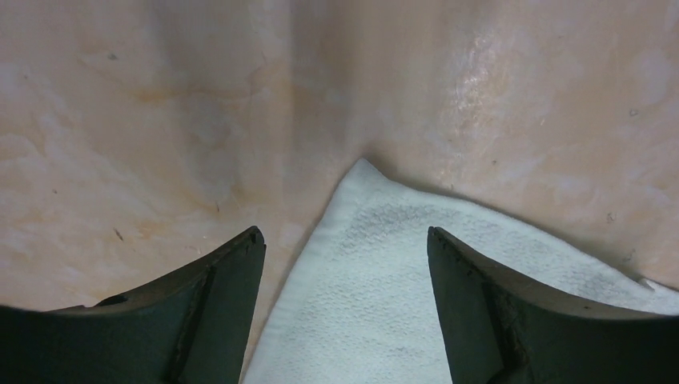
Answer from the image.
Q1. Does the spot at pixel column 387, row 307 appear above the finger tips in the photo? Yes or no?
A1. no

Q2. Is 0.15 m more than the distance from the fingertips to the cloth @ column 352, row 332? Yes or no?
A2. yes

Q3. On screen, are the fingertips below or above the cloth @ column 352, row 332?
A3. above

